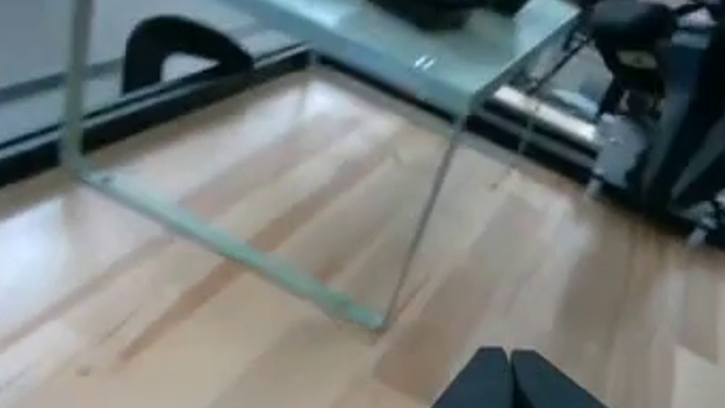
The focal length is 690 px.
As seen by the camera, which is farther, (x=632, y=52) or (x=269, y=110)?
(x=269, y=110)

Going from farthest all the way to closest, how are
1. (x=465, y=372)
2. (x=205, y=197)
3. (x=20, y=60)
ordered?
(x=20, y=60) > (x=205, y=197) > (x=465, y=372)

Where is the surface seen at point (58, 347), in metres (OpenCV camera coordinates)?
(-0.140, 0.067, 0.336)

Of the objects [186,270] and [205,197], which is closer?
[186,270]

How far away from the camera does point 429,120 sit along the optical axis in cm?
69.3

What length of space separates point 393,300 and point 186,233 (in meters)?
0.131

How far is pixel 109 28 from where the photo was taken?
2.824 metres

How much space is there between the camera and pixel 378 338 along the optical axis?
39.8 centimetres

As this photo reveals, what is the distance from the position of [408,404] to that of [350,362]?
0.040 metres

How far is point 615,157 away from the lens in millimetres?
685

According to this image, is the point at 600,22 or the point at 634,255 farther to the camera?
the point at 634,255

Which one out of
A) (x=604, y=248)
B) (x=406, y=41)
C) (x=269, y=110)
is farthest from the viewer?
(x=269, y=110)

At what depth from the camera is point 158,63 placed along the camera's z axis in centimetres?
60.9

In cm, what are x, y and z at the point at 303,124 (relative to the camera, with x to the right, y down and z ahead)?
(-4.7, -6.5, 60.7)

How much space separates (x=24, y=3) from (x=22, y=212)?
9.190ft

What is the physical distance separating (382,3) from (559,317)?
0.235 metres

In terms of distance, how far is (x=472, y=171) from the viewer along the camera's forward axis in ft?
2.032

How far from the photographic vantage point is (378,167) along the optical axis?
22.76 inches

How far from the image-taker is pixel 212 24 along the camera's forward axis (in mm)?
607

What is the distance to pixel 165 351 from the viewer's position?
349 millimetres

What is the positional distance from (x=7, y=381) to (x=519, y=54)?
1.019ft

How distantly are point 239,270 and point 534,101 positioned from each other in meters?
0.466

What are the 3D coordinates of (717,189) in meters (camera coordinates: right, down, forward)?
(0.164, -0.008, 0.303)
